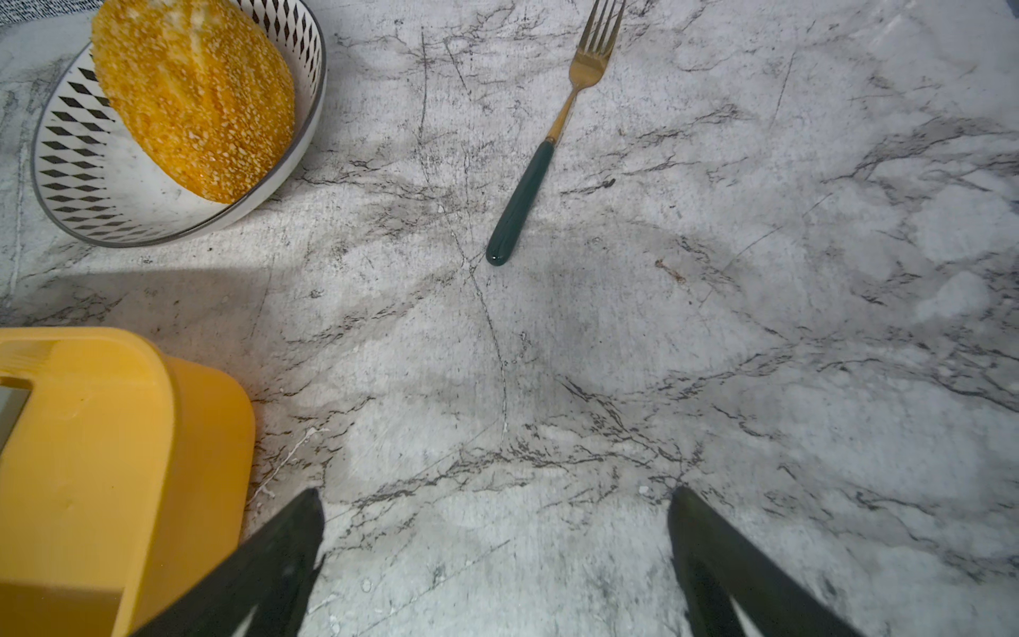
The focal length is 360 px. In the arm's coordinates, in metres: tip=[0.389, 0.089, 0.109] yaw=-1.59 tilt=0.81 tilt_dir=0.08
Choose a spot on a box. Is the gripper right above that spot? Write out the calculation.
Box: pixel (110, 441)
Spot straight below the gripper: (518, 481)
Gap right in the picture ≈ -0.242 m
Gap up in the picture ≈ 0.016 m
Picture right, in the arm's axes = (cos(yaw), sin(yaw)) = (cos(-1.59), sin(-1.59)) = (-0.019, -1.000)
Picture up, in the arm's axes = (-sin(yaw), cos(yaw)) = (1.000, -0.019)
Move = gap right × picture right + gap up × picture up = -0.242 × (-0.019, -1.000) + 0.016 × (1.000, -0.019) = (0.021, 0.242) m
Goal = tip + move = (0.389, 0.089) + (0.021, 0.242) = (0.410, 0.331) m
Distance to move = √(0.021² + 0.242²) = 0.243 m
Lined up (within 0.02 m)? 0.243 ≥ 0.02, so no
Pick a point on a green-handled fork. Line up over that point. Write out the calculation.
Green-handled fork: pixel (528, 182)
Spot straight below the gripper: (518, 481)
Gap right in the picture ≈ 0.010 m
Gap up in the picture ≈ 0.160 m
Picture right, in the arm's axes = (cos(yaw), sin(yaw)) = (cos(-1.59), sin(-1.59)) = (-0.019, -1.000)
Picture up, in the arm's axes = (-sin(yaw), cos(yaw)) = (1.000, -0.019)
Move = gap right × picture right + gap up × picture up = 0.010 × (-0.019, -1.000) + 0.160 × (1.000, -0.019) = (0.160, -0.013) m
Goal = tip + move = (0.389, 0.089) + (0.160, -0.013) = (0.549, 0.076) m
Distance to move = √(0.160² + (-0.013)²) = 0.161 m
Lined up before moving (within 0.02 m)? 0.161 ≥ 0.02, so no
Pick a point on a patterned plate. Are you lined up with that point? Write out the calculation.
Patterned plate: pixel (83, 182)
Spot straight below the gripper: (518, 481)
Gap right in the picture ≈ -0.298 m
Gap up in the picture ≈ 0.174 m
Picture right, in the arm's axes = (cos(yaw), sin(yaw)) = (cos(-1.59), sin(-1.59)) = (-0.019, -1.000)
Picture up, in the arm's axes = (-sin(yaw), cos(yaw)) = (1.000, -0.019)
Move = gap right × picture right + gap up × picture up = -0.298 × (-0.019, -1.000) + 0.174 × (1.000, -0.019) = (0.180, 0.295) m
Goal = tip + move = (0.389, 0.089) + (0.180, 0.295) = (0.569, 0.384) m
Distance to move = √(0.180² + 0.295²) = 0.346 m
Lined up (within 0.02 m)? 0.346 ≥ 0.02, so no
